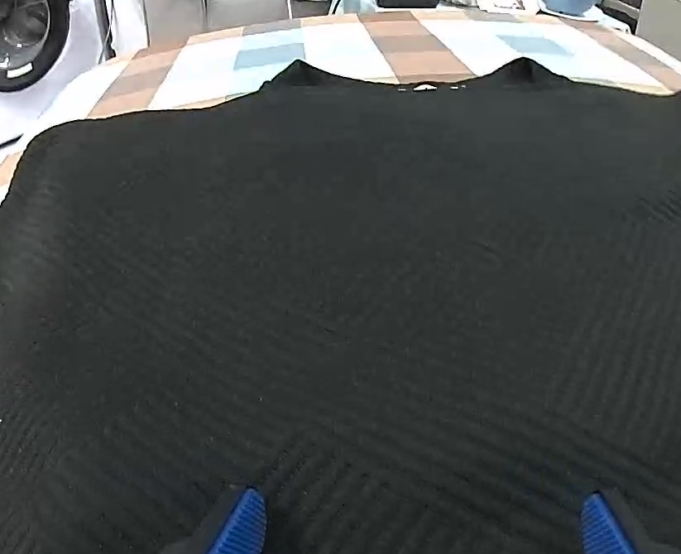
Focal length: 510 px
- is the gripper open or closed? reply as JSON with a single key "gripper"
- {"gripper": "open"}
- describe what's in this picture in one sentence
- A black textured garment is spread out over a checkered tablecloth in brown, white and light blue, with two blue-padded gripper fingers at the bottom edge and part of what looks like a front-loading washing machine at the top left.
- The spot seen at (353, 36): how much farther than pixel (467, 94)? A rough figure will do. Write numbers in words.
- Eight inches
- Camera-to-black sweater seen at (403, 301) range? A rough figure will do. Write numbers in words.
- Seven inches
